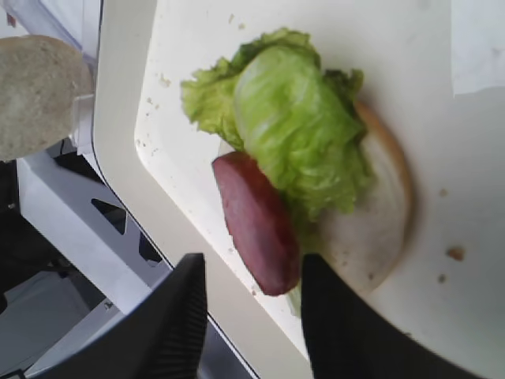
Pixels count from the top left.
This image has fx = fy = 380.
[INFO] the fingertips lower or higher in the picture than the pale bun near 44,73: lower
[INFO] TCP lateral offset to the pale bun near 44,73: 124 mm left
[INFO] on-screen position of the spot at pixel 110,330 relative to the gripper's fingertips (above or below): below
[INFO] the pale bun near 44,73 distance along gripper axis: 140 mm
